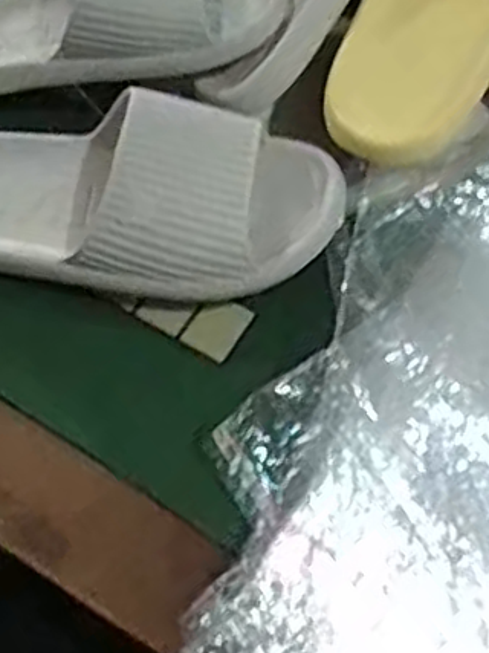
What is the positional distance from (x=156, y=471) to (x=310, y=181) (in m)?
0.18

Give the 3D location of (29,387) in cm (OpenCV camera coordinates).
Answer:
(-12.3, 3.4, 52.4)

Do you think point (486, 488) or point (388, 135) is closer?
point (486, 488)

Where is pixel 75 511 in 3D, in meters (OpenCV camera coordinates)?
(-0.087, 0.092, 0.479)

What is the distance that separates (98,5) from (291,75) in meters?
0.12

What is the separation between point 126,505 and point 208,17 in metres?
0.29

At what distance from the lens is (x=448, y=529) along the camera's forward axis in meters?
0.46

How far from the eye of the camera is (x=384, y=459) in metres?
0.47

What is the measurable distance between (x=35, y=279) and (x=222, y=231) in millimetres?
118

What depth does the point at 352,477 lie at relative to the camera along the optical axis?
465 millimetres

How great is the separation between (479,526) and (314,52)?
0.28 metres

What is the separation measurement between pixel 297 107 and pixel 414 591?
276 mm

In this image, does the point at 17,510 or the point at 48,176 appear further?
the point at 48,176

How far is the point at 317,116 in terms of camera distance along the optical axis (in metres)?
0.55

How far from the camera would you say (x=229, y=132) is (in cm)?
49.6

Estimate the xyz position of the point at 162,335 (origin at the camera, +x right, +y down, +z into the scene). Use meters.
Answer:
(-0.048, 0.004, 0.532)

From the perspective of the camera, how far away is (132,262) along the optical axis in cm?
49.7

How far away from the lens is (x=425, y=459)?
1.545ft

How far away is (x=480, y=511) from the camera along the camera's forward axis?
0.47m

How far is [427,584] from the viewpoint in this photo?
457 millimetres

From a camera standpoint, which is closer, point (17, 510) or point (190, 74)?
point (17, 510)
